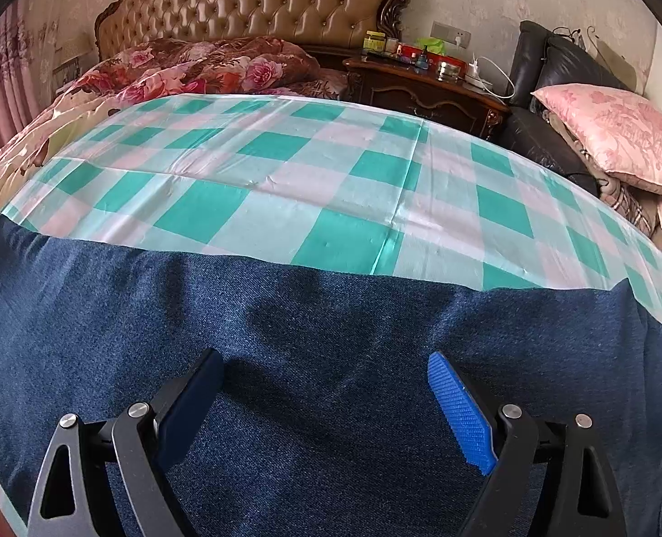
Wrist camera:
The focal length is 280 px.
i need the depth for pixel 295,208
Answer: The depth is 7.6 in.
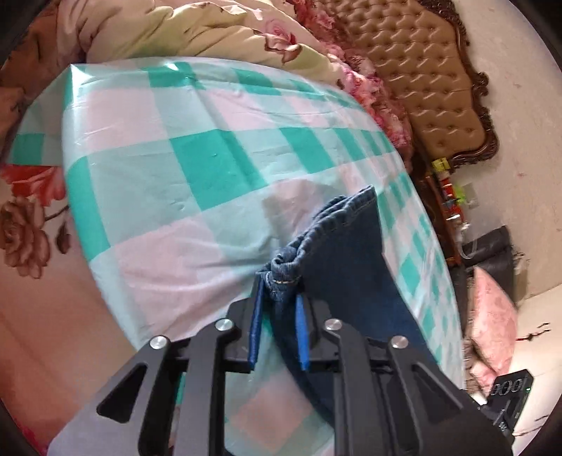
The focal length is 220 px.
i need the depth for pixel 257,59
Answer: The depth is 11.1 in.
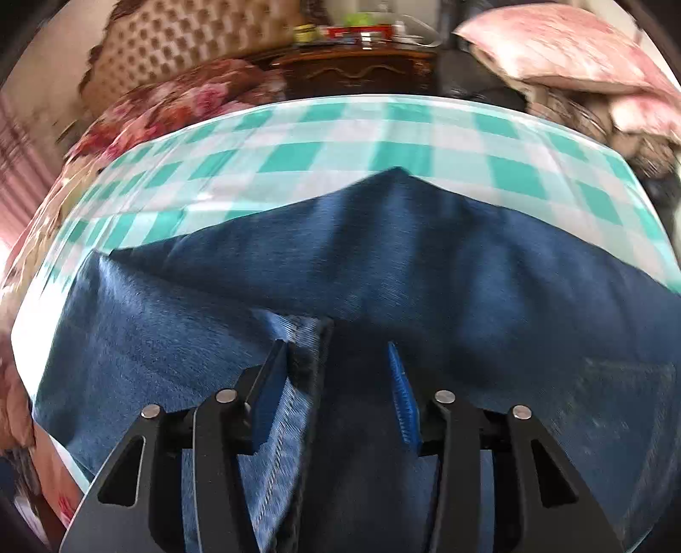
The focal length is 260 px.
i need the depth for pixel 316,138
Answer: The depth is 10.2 in.
